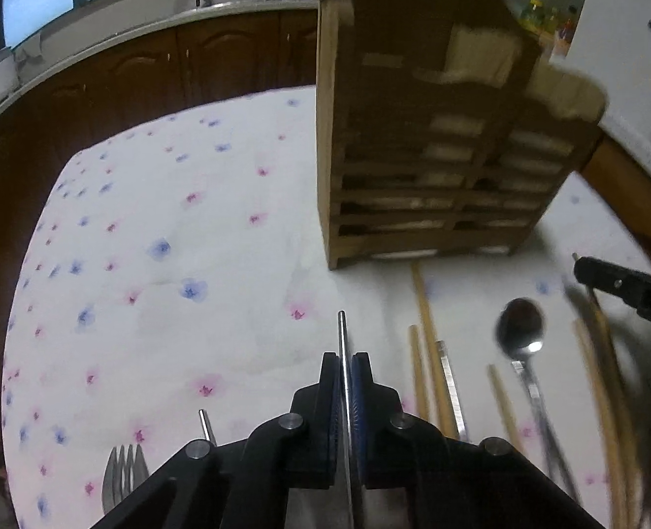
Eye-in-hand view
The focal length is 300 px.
What's the camera's distance to the flowered cloth at (169, 244) (mm)? Tell me briefly.
208 millimetres.

How far does the spoon at (521, 330) lie from the point of view of this shot (mm)? Tell me briefly.
That's 166 millimetres.

Say the depth of the slatted wooden utensil holder at (439, 155). (Unit: mm) Tell me briefly.
Estimated at 137 millimetres.

Report the point-to-point distance between the slatted wooden utensil holder at (439, 155) and the flowered cloth at (169, 244). (Unit: mm) Tell me briefly.
Roughly 186 millimetres in a straight line.

The thin steel chopstick at (341, 330) and the spoon at (521, 330): distance (mm)? Tell me briefly.
I get 114 millimetres.

How far is the fork at (124, 473) from where the picture was taken (mm)? Tell me briefly.
113 millimetres.

